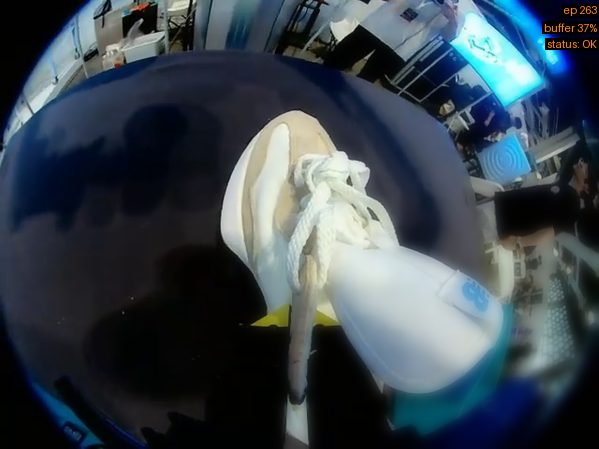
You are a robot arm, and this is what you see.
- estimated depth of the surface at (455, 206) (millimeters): 404
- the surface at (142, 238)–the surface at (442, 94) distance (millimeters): 3683
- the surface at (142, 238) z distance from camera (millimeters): 158
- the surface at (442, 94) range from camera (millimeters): 1917
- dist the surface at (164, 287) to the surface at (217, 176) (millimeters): 132
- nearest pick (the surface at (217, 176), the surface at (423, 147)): surface at (217, 176)
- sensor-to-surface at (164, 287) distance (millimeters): 157
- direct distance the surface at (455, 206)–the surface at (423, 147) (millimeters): 179
